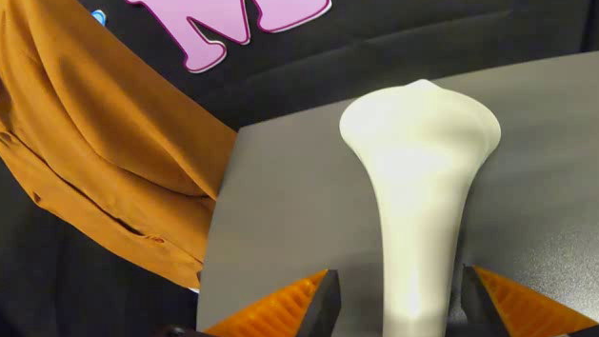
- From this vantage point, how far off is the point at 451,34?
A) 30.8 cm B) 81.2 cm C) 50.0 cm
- C
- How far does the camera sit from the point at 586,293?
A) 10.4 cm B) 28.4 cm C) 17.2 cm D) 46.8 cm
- A
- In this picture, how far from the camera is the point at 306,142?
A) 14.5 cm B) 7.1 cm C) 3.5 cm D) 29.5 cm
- D
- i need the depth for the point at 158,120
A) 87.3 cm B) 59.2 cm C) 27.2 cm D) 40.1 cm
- C
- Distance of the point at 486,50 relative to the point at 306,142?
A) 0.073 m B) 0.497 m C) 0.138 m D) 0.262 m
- B
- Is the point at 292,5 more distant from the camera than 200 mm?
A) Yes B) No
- A
